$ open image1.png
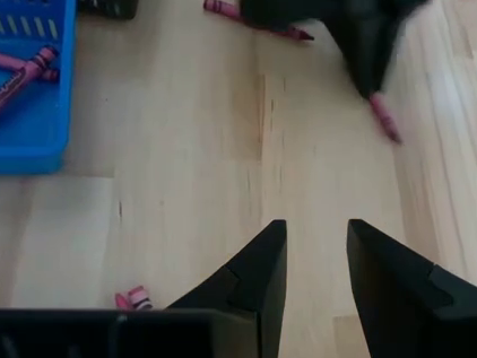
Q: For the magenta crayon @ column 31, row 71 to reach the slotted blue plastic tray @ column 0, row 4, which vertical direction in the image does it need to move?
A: up
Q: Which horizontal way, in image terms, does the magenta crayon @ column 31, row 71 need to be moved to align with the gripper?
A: right
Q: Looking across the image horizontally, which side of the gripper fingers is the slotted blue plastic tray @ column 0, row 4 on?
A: left
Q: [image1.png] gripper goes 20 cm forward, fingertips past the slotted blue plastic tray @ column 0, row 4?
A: yes
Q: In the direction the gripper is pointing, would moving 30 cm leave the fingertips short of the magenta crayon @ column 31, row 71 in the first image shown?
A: no
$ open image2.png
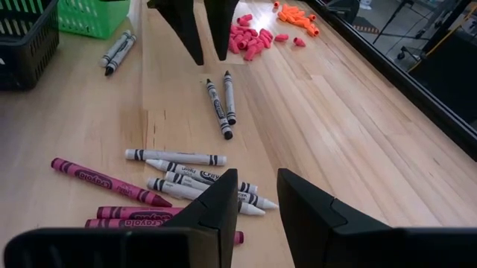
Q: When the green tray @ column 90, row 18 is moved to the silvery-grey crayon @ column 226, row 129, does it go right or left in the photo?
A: right
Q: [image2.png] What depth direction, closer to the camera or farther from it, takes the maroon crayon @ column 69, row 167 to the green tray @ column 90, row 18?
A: farther
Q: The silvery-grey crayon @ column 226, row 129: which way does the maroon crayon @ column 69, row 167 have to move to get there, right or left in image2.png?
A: right
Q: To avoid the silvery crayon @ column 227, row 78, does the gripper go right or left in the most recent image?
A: right
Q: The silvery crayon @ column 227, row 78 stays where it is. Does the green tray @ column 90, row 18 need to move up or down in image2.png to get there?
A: down
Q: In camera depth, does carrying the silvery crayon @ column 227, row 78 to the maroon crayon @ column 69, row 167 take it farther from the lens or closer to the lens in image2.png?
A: closer
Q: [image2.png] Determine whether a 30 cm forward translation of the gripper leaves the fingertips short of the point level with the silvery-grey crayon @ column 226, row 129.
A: no
